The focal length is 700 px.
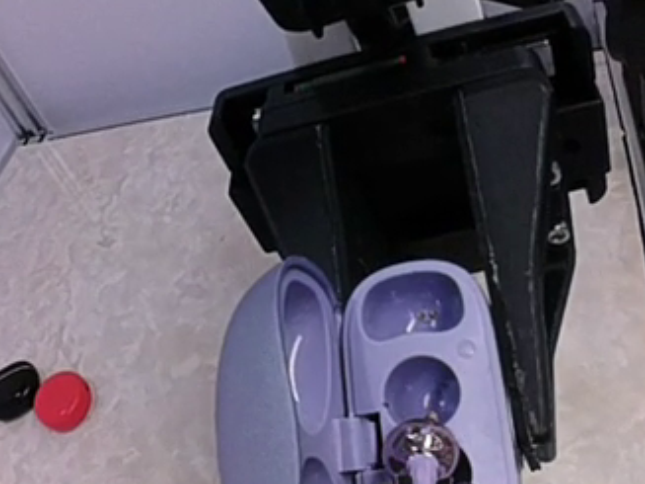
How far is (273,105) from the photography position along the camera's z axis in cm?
17.7

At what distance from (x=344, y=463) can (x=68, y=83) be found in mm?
848

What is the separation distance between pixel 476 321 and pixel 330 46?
0.314 feet

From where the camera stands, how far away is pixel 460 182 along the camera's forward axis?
6.82 inches

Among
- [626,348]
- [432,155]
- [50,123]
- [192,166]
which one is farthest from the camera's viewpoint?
[50,123]

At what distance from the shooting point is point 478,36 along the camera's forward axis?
167 millimetres

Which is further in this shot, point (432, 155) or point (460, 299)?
point (432, 155)

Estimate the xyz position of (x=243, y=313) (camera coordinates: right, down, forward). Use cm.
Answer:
(-1.3, 1.2, 11.3)

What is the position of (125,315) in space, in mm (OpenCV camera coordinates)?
(-166, 63, 572)

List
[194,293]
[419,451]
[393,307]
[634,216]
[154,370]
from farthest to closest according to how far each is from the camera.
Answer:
1. [194,293]
2. [154,370]
3. [634,216]
4. [393,307]
5. [419,451]

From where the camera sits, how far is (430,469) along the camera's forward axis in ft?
0.335

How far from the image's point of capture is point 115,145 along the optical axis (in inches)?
29.85

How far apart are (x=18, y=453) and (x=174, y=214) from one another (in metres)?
0.257

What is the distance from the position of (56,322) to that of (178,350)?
0.145m

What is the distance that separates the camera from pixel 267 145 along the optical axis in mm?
168

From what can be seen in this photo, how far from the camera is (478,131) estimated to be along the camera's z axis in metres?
0.147

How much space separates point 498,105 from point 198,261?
0.464 m

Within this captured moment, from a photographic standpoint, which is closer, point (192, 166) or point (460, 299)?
point (460, 299)

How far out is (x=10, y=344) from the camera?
598mm

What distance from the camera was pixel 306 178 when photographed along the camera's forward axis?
15.8cm

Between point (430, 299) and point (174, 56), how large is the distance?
728 millimetres

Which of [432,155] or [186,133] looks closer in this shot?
[432,155]

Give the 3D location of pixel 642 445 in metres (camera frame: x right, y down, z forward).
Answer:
(0.177, 0.120, 0.357)
